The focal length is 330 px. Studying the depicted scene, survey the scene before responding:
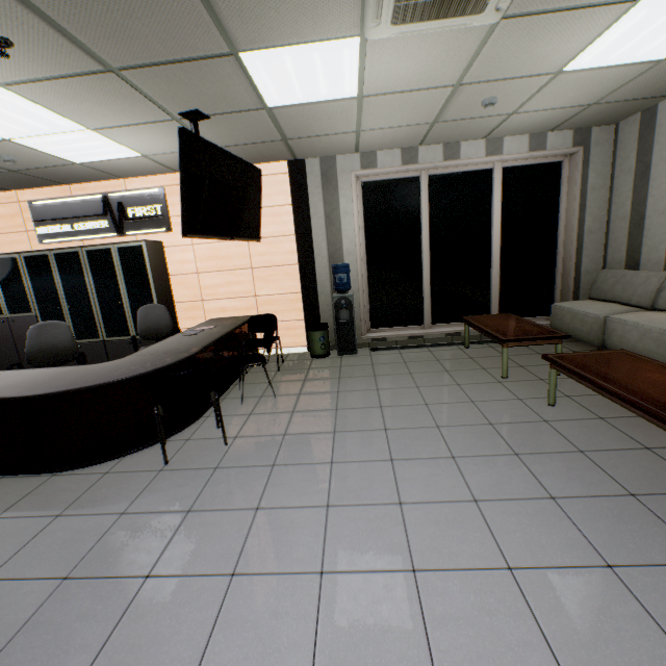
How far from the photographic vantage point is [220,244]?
232 inches

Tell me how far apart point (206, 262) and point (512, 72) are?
5030 millimetres

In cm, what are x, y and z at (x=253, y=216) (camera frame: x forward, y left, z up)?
(405, 97, 141)

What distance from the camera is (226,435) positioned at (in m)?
3.41

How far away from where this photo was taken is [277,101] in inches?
135

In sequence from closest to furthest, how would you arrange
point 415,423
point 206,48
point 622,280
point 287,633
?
point 287,633 → point 206,48 → point 415,423 → point 622,280

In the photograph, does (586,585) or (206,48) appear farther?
(206,48)

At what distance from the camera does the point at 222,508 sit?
2385mm

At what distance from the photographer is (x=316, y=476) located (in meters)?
2.65

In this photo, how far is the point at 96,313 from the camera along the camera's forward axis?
18.8 ft

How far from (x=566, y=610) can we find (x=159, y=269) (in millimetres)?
6333

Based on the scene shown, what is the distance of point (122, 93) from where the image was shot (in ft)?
9.91

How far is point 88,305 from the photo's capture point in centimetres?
570

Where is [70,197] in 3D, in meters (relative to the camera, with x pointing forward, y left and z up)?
(5.79, 4.57, 2.36)

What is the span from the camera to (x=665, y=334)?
366cm

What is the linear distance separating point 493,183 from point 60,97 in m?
5.75

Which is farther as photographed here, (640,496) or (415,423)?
(415,423)

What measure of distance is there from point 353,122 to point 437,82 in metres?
1.14

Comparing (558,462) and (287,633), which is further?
(558,462)

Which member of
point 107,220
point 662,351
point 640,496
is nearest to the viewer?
point 640,496

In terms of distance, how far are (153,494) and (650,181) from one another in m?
7.02

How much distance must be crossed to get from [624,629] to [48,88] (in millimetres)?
5208

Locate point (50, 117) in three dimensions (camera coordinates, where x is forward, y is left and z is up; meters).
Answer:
(3.34, 2.84, 2.17)
